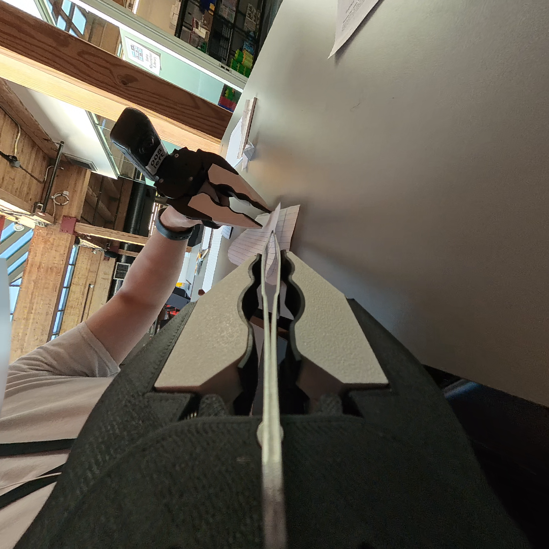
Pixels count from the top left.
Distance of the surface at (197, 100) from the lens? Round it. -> Approx. 103 cm
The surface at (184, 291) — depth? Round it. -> Approx. 397 cm
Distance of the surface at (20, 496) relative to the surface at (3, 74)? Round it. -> Approx. 137 cm
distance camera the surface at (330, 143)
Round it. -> Approx. 21 cm
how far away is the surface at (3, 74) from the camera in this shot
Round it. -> Approx. 86 cm
